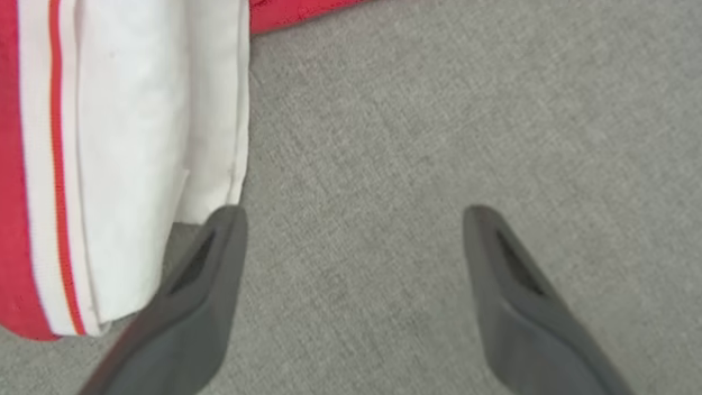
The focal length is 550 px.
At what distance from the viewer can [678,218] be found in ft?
0.71

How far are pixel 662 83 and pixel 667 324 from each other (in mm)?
96

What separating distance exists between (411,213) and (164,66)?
0.327 feet

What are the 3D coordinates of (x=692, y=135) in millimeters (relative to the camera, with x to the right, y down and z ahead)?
(138, -25, 219)

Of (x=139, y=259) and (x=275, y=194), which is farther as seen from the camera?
(x=275, y=194)

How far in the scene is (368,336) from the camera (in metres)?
0.20

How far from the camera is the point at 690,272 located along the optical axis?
21.6cm

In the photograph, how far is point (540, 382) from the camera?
7.6 centimetres

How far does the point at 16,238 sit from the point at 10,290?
17mm

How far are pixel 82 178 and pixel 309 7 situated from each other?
9.9cm

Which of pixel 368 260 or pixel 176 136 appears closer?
pixel 176 136

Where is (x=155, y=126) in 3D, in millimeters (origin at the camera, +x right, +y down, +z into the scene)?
(-59, -22, 163)

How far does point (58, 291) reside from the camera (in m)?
0.17

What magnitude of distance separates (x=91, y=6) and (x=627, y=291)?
21.2 centimetres

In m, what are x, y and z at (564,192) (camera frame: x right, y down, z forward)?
(0.082, -0.002, 0.211)

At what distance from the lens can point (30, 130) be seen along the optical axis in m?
0.16

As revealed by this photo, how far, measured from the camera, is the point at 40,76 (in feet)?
0.53

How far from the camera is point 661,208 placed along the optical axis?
0.21 m

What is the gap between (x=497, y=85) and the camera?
0.21 m

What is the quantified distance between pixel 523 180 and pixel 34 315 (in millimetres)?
175

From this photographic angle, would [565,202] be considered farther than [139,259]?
Yes
